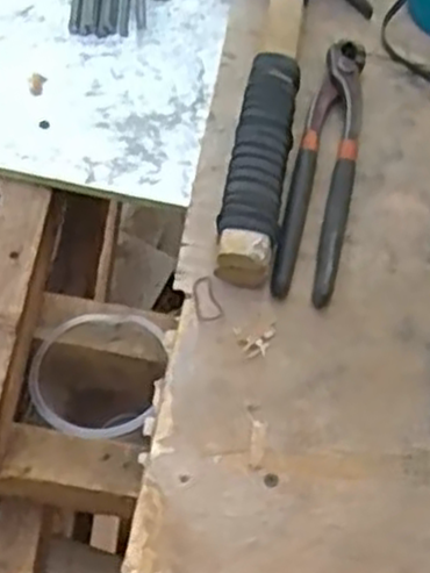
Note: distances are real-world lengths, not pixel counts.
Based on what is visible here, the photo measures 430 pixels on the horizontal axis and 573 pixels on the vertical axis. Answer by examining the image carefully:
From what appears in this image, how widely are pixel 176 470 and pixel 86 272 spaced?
0.30 meters

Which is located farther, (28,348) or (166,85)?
(166,85)

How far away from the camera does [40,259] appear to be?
56.6 centimetres

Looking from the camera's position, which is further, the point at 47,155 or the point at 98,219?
the point at 98,219

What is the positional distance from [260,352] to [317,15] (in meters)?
0.31

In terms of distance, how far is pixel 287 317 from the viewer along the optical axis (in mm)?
518

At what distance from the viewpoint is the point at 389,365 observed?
501mm

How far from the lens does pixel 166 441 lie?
0.47 meters

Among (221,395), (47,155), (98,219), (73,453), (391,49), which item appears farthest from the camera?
(98,219)

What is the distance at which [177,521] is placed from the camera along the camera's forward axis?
0.44 metres

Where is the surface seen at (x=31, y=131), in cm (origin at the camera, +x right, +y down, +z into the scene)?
(-12.7, -10.7, 60.4)

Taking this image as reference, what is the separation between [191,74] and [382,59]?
0.14 meters

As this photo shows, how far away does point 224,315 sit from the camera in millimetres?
516

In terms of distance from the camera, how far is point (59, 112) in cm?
62.1

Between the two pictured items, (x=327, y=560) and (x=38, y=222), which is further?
(x=38, y=222)

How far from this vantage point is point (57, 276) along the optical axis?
27.32 inches

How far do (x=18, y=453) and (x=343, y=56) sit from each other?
35.5 centimetres

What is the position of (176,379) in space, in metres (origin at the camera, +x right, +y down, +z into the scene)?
(-0.022, 0.053, 0.490)

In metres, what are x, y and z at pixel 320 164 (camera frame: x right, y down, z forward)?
(0.071, -0.082, 0.582)

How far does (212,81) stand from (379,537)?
0.36 meters

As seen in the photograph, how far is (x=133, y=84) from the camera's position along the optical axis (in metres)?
0.64

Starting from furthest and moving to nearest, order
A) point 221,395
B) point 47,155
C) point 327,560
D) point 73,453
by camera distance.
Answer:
point 47,155 > point 73,453 > point 221,395 > point 327,560

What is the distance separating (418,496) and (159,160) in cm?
28.7
